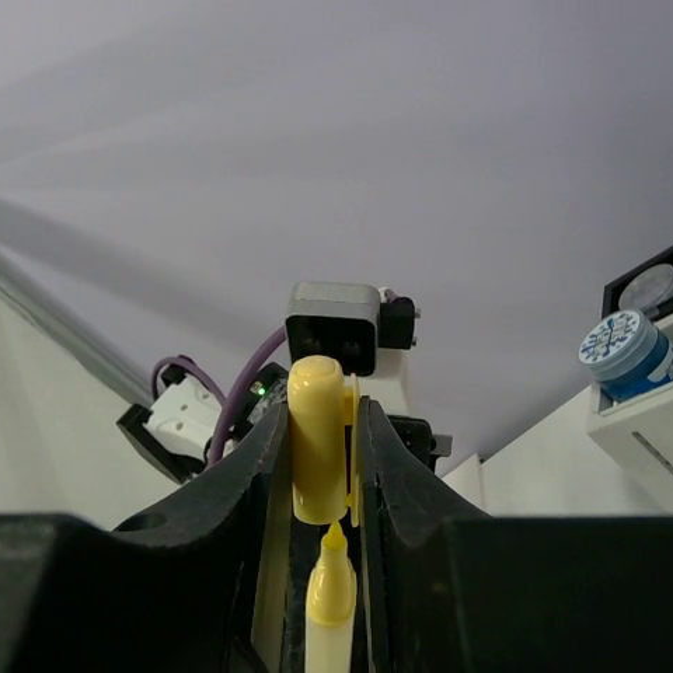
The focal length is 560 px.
Q: To pick up the blue printed lid at (620,342), how wide is it across? Reply in plain English.
A: Measured across, the blue printed lid at (620,342) comes to 0.059 m.
Q: i need the depth for the blue printed lid at (620,342)
Reply in plain English.
A: The distance between the lens and the blue printed lid at (620,342) is 0.431 m.
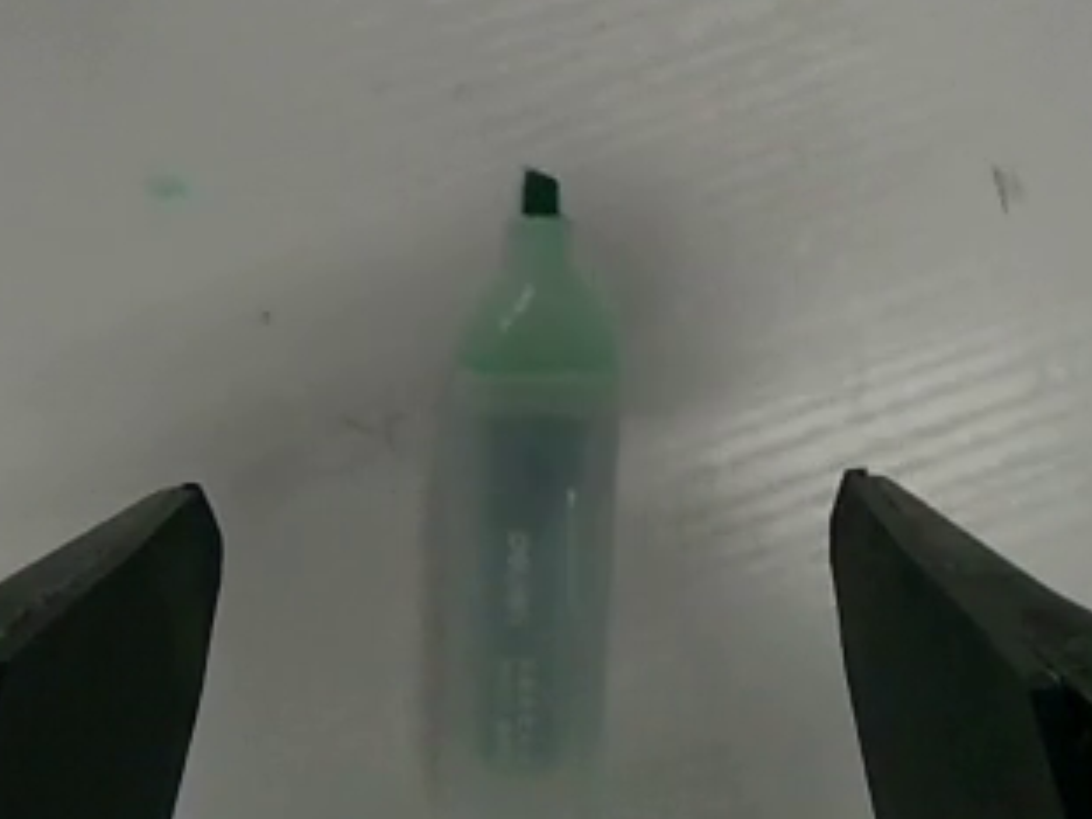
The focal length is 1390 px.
Q: To pick up the green highlighter, how wide is it across? Reply in plain English.
A: Measured across, the green highlighter comes to 0.026 m.
Q: i need the depth for the green highlighter
Reply in plain English.
A: The distance between the lens and the green highlighter is 0.196 m.
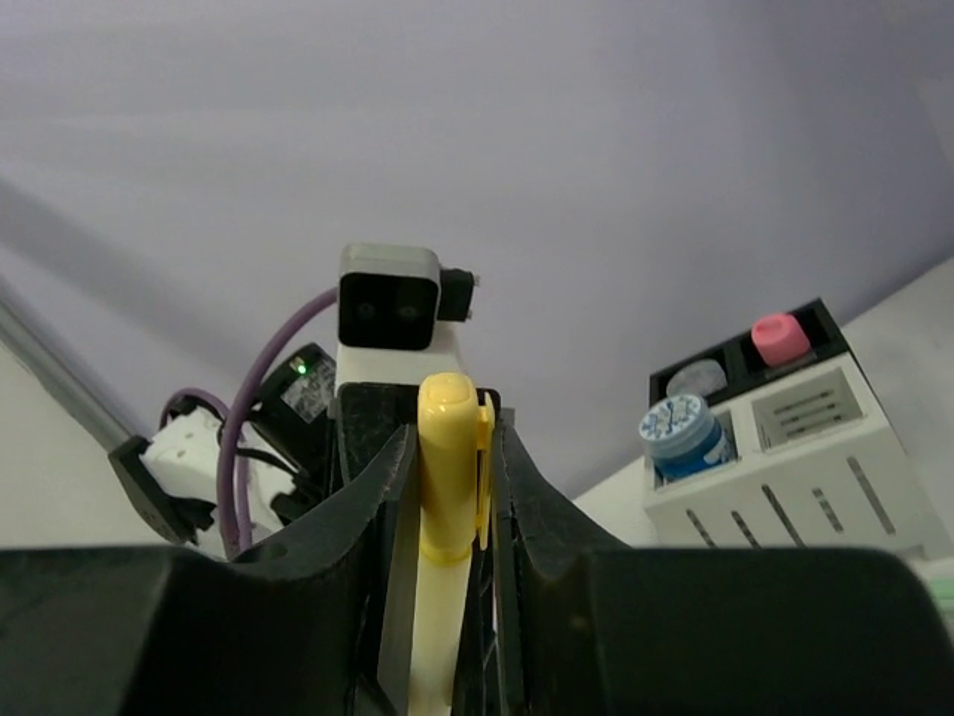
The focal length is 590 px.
Q: To pick up the blue-lidded tub, how wide is it across? Reply in plain English.
A: Measured across, the blue-lidded tub comes to 0.063 m.
Q: i need the depth for the blue-lidded tub
Reply in plain English.
A: The distance between the lens and the blue-lidded tub is 0.476 m.
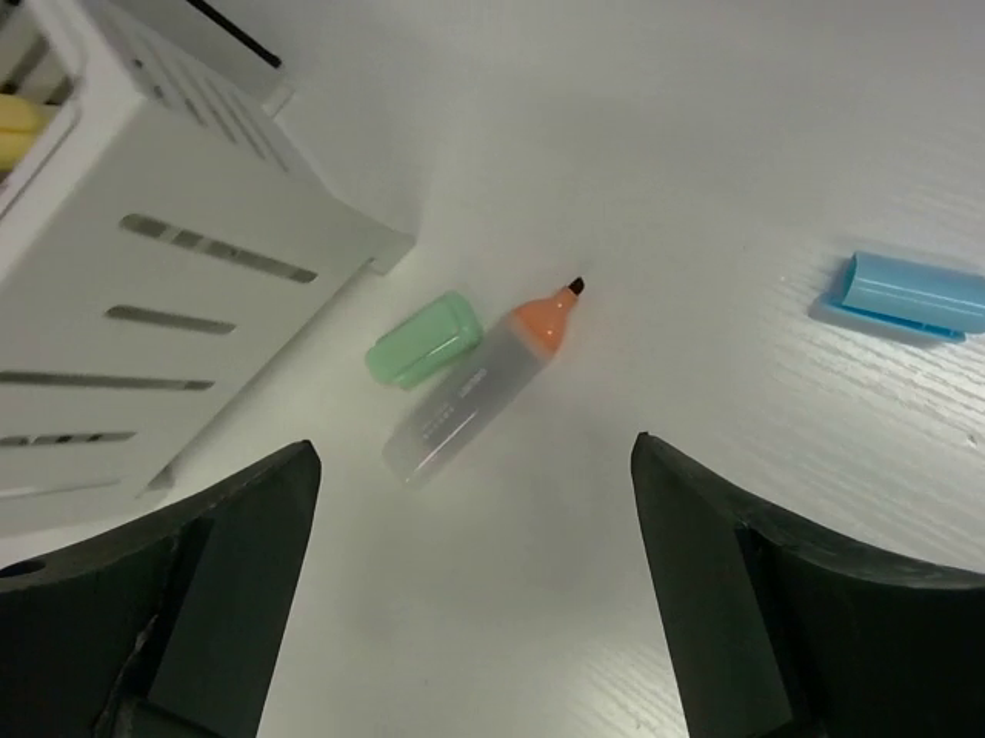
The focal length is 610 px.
Q: To pick up the orange highlighter, how wide is it across? Reply in plain English.
A: Measured across, the orange highlighter comes to 0.025 m.
Q: i need the depth for the blue cap at (934,303)
Reply in plain English.
A: The distance between the lens and the blue cap at (934,303) is 0.174 m.
